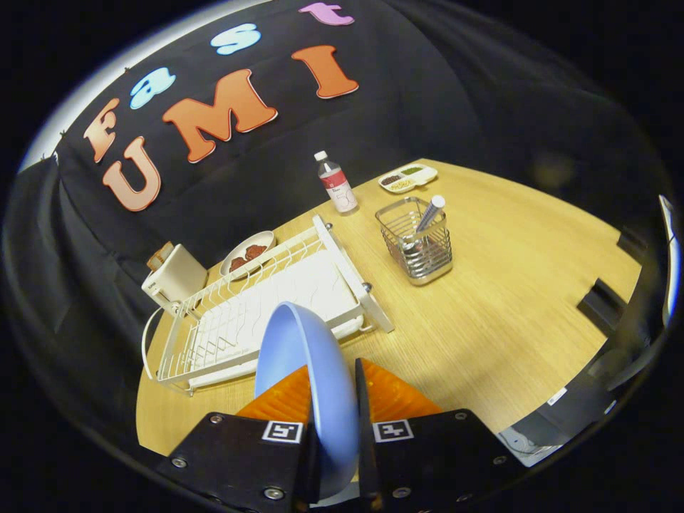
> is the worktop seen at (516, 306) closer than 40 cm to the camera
yes
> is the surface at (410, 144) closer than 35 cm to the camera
no
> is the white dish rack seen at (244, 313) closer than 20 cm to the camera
no
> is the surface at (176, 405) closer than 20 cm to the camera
no
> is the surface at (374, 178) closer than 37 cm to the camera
no
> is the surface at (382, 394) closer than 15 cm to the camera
yes
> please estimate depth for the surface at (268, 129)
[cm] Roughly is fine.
62 cm
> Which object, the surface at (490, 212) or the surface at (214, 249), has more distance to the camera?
the surface at (214, 249)
